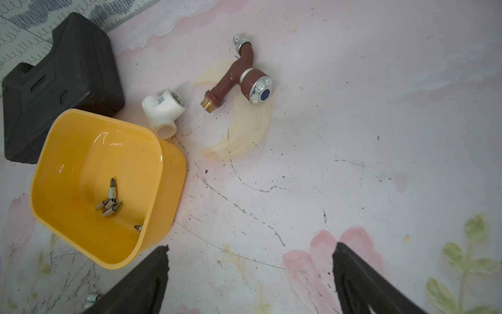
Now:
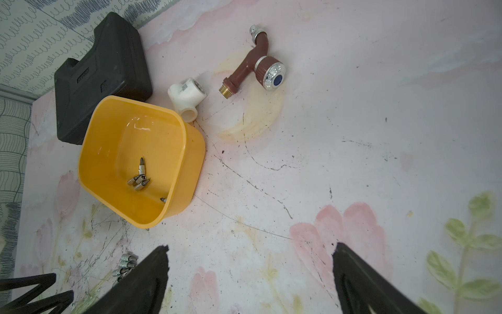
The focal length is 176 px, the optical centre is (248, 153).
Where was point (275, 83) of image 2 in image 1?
[262, 98]
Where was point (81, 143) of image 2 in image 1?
[36, 162]
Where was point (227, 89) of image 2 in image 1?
[210, 102]
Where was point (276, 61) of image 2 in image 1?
[263, 75]
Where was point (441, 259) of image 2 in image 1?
[441, 286]
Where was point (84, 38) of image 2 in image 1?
[41, 40]
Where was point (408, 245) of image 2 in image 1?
[407, 272]
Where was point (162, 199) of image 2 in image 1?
[137, 227]
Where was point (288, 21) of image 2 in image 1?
[274, 31]
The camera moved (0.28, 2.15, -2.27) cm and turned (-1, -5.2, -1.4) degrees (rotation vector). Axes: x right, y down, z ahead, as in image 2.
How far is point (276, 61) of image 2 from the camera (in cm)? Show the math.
Same point in image 1: (263, 75)
Lens distortion: small, but non-square pixels can throw off triangulation
Depth by eye ~ 23.8 cm
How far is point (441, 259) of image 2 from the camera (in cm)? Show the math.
Same point in image 1: (441, 286)
Lens distortion: small, but non-square pixels can throw off triangulation
Depth by eye ~ 17.4 cm
